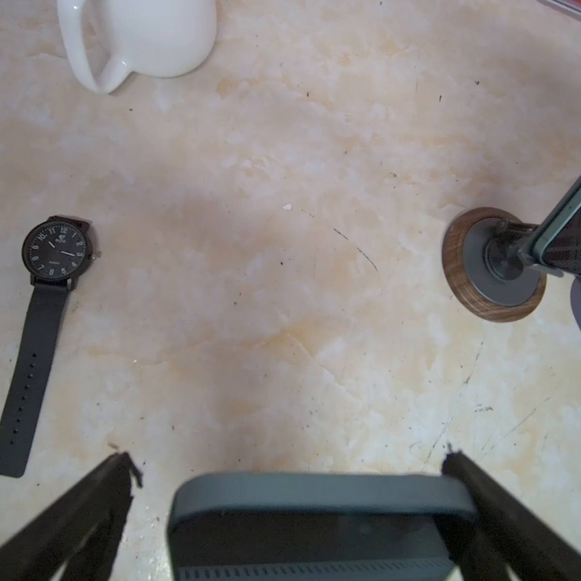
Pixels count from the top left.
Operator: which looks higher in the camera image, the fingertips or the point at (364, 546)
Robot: the fingertips
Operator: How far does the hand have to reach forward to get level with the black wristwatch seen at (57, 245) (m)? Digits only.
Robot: 0.146
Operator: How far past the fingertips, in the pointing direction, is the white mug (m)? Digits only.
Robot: 0.214
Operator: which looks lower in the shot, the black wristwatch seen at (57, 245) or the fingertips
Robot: the fingertips
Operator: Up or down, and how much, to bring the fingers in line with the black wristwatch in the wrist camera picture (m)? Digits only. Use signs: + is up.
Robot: 0.013
